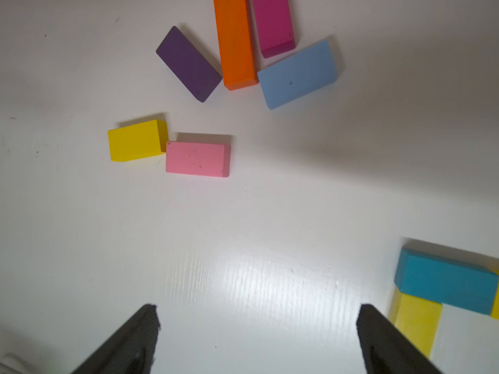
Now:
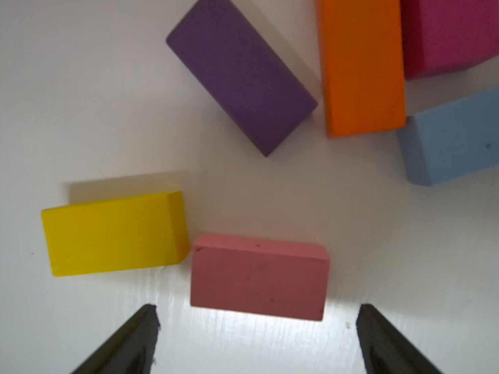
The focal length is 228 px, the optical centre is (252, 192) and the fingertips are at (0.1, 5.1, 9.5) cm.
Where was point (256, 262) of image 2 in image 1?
[192, 148]
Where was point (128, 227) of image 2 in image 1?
[140, 135]
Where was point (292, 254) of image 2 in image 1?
[208, 140]
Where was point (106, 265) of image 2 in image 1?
[132, 153]
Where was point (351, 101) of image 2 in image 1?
[230, 70]
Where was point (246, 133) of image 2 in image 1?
[187, 89]
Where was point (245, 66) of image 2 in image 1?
[186, 60]
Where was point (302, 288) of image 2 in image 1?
[213, 159]
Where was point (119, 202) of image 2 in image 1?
[136, 124]
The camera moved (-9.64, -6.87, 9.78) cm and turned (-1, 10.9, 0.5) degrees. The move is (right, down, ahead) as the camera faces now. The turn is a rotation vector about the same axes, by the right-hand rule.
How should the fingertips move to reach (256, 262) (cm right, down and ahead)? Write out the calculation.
In image 1: (192, 148)
Lens distortion: small, but non-square pixels can throw off triangulation
Depth by eye ≈ 10.0 cm
Right of the camera ≈ 0.2 cm
Down from the camera ≈ 2.9 cm
From the fingertips = (right, down, depth) − fingertips = (0.2, 2.9, 10.0) − (0.1, 5.1, 9.5) = (0.1, -2.2, 0.5) cm
Between the fingers? maybe
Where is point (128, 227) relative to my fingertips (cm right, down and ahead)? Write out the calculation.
In image 1: (140, 135)
Lens distortion: small, but non-square pixels can throw off triangulation
Depth by eye ≈ 10.0 cm
Right of the camera = (x − centre x) × depth ÷ focal length = (128 − 252) × 10.0 ÷ 228 = -5.4 cm
Down from the camera = (y − centre y) × depth ÷ focal length = (227 − 192) × 10.0 ÷ 228 = 1.5 cm
From the fingertips = (right, down, depth) − fingertips = (-5.4, 1.5, 10.0) − (0.1, 5.1, 9.5) = (-5.5, -3.6, 0.5) cm
Between the fingers? no
